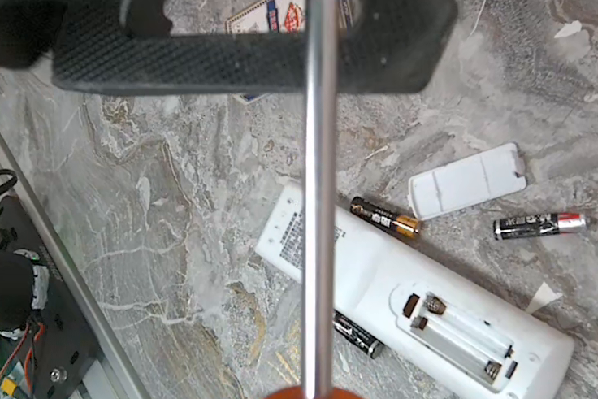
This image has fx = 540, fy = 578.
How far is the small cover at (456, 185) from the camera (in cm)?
28.4
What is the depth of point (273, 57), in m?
0.094
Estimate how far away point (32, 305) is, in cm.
44.8
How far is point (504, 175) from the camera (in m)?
0.285
